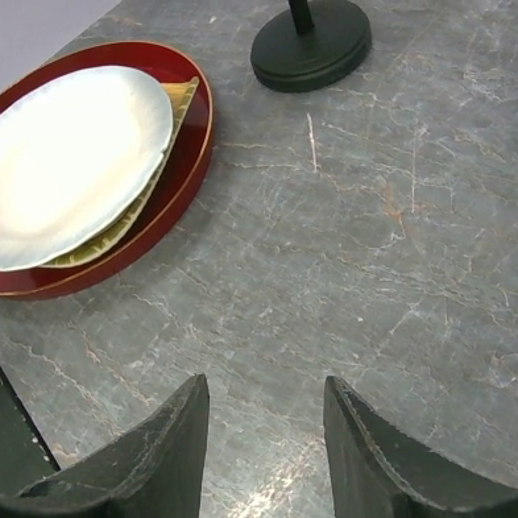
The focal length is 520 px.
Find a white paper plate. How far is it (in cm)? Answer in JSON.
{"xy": [59, 164], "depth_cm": 45.1}
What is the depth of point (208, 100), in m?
0.455
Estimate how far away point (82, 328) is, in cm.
40.7
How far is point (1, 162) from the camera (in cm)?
45.0
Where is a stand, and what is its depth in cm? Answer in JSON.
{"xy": [306, 49], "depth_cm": 46.0}
